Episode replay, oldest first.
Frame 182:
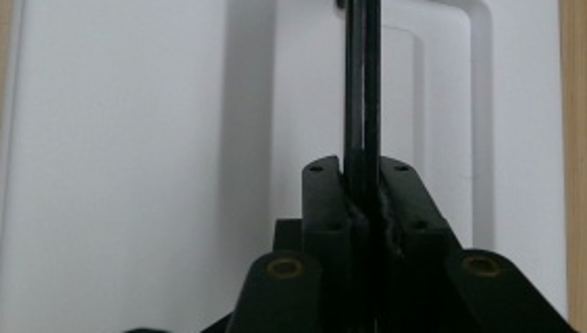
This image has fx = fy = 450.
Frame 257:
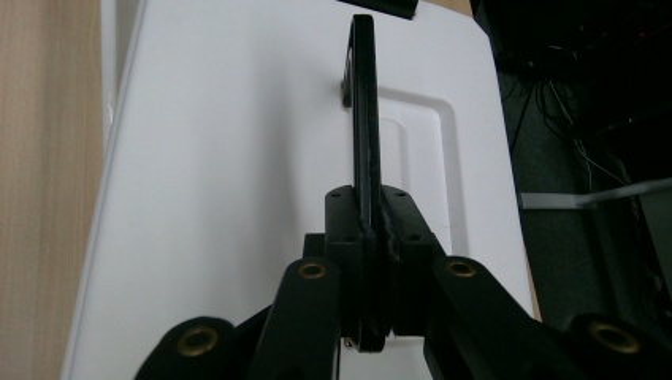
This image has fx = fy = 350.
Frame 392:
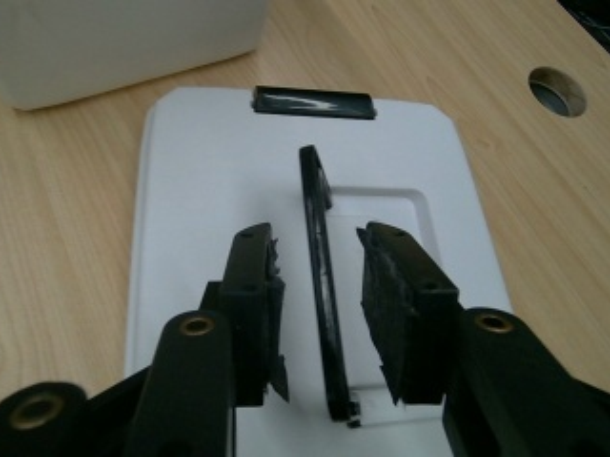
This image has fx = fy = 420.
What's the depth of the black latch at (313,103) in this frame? approximately 22.8 cm
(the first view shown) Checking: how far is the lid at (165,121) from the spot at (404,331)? approximately 18.2 cm
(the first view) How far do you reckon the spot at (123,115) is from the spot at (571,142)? approximately 32.6 cm
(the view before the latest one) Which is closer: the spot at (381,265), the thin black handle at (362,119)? the spot at (381,265)
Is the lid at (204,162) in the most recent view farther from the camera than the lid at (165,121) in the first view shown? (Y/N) N
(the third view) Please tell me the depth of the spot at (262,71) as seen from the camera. approximately 26.6 cm
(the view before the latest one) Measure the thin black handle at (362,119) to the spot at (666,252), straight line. approximately 165.5 cm
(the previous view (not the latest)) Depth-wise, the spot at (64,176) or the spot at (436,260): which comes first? the spot at (436,260)
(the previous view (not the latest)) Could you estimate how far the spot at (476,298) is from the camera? approximately 6.2 cm
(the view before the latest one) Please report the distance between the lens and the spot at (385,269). approximately 8.4 cm
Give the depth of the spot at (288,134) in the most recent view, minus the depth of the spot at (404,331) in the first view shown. 13.9 cm
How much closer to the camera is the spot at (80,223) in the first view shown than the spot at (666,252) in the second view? 101.6 cm
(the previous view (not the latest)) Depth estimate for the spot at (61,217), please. approximately 26.4 cm
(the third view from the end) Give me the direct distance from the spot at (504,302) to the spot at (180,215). approximately 19.0 cm
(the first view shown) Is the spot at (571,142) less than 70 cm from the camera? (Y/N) Y
